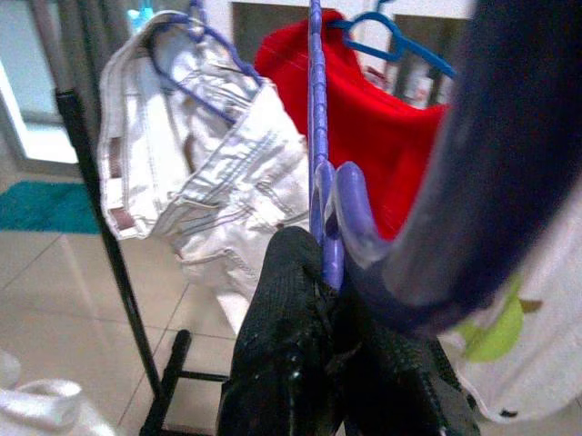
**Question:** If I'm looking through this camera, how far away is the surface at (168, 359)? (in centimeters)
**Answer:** 94.4

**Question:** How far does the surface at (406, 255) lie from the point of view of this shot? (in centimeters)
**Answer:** 6.6

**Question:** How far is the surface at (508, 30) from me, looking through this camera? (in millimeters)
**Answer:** 50

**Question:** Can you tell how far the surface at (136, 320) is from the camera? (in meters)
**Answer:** 0.676

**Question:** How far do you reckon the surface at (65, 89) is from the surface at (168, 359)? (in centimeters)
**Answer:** 73.4

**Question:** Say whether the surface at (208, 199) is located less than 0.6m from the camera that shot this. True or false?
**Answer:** true

